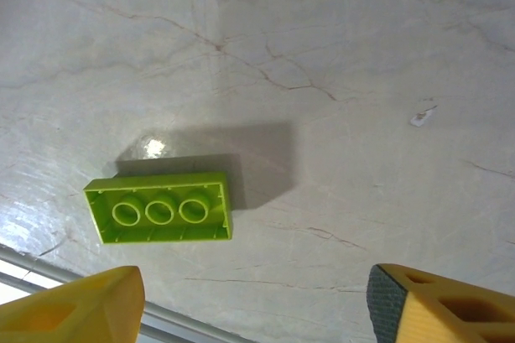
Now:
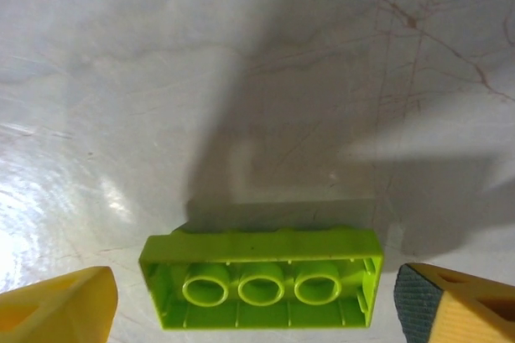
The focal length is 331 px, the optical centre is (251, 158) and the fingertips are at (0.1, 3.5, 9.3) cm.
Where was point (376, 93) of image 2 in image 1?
[210, 87]
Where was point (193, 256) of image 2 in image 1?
[114, 186]
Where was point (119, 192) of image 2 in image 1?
[76, 152]
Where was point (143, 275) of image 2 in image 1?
[88, 203]
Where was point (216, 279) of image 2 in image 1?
[131, 204]
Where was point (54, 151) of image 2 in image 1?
[38, 128]
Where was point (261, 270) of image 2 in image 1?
[158, 197]
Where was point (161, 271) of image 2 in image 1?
[98, 200]
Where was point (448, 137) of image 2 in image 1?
[258, 111]
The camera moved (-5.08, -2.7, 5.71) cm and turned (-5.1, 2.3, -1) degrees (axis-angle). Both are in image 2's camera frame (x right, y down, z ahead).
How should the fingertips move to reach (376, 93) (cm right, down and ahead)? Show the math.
Same point in image 1: (210, 87)
Lens distortion: small
Without the rotation = (210, 87) rotated by (5.1, -2.3, 1) degrees = (197, 54)
Disparity in x = 197 - 376 = -179 px
Pixels from centre = 197 - 251 = -54 px
Depth = (focal length * move right - pixels from centre * move ahead) / disparity = (331 * (-5.08) - (-54) * 5.71) / (-179) = (-1681.48 - (-308.34)) / (-179) = -1373.14 / (-179) = 7.7 cm
Right of the camera = (x - centre x) * depth / focal length = (376 - 251) * 7.7 / 331 = 2.9 cm
Down from the camera = (y - centre y) * depth / focal length = (93 - 158) * 7.7 / 331 = -1.5 cm
Offset = (right, down, depth) - fingertips = (2.9, -1.5, 7.7) - (0.1, 3.5, 9.3) = (2.8, -5.0, -1.6) cm
Between the fingers? no
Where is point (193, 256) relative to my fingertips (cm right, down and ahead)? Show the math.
Same point in image 1: (114, 186)
Lens distortion: small
Without the rotation = (114, 186) rotated by (5.1, -2.3, 1) degrees = (98, 154)
Disparity in y = 154 - 256 = -102 px
Pixels from centre = 154 - 158 = -4 px
Depth = (focal length * move down - pixels from centre * move ahead) / disparity = (331 * (-2.7) - (-4) * 5.71) / (-102) = (-893.7 - (-22.84)) / (-102) = -870.86 / (-102) = 8.5 cm
Right of the camera = (x - centre x) * depth / focal length = (193 - 251) * 8.5 / 331 = -1.5 cm
Down from the camera = (y - centre y) * depth / focal length = (256 - 158) * 8.5 / 331 = 2.5 cm
Offset = (right, down, depth) - fingertips = (-1.5, 2.5, 8.5) - (0.1, 3.5, 9.3) = (-1.6, -1.0, -0.8) cm
Between the fingers? maybe
